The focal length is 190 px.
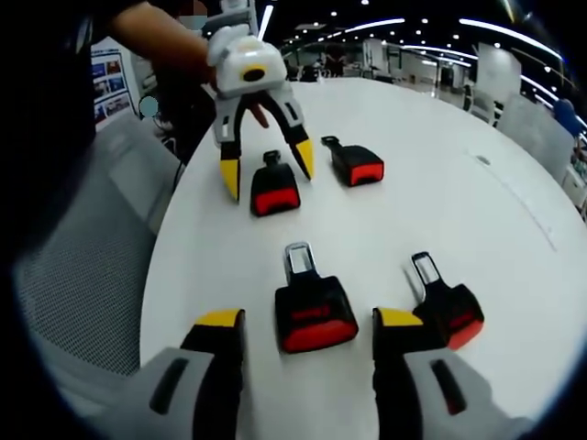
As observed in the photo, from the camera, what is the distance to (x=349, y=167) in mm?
207

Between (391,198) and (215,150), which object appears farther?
(215,150)

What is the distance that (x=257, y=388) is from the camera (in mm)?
97

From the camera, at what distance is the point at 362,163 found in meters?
0.20

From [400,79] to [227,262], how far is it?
21.403 ft

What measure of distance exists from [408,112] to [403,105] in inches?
3.74

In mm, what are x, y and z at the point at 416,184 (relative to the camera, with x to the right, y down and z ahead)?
(152, -54, 218)

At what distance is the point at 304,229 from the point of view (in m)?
0.19

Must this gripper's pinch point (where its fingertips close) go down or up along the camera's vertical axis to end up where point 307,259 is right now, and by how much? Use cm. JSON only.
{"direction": "up", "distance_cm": 3.2}

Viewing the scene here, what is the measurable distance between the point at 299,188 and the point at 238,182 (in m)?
0.07

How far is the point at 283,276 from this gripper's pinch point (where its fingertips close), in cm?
4.2

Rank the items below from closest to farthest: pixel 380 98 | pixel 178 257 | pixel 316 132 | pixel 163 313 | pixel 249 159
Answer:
1. pixel 163 313
2. pixel 178 257
3. pixel 249 159
4. pixel 316 132
5. pixel 380 98

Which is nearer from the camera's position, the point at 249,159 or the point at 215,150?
the point at 249,159

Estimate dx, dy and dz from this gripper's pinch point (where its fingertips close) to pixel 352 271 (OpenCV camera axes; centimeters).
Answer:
(3.8, -2.4, 2.7)

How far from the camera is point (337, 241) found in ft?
0.57

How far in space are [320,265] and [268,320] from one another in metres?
0.06

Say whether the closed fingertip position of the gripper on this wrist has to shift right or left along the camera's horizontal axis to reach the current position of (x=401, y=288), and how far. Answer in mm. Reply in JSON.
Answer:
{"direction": "right", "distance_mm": 76}

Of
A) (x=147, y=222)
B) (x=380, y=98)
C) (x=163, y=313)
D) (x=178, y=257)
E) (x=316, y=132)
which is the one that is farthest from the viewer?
(x=380, y=98)

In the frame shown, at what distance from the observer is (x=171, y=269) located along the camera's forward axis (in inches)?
6.83

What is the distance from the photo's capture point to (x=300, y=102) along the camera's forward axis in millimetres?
607

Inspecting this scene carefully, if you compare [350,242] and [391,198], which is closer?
[350,242]

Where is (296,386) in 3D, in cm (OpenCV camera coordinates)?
(-0.3, 10.8, 9.7)

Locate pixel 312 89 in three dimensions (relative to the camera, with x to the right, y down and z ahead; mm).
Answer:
(60, -720, 839)

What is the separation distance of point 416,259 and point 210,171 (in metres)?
0.33

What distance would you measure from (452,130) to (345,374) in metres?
0.59

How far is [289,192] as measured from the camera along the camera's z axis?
195 millimetres

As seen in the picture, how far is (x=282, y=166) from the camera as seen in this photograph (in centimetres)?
22.7
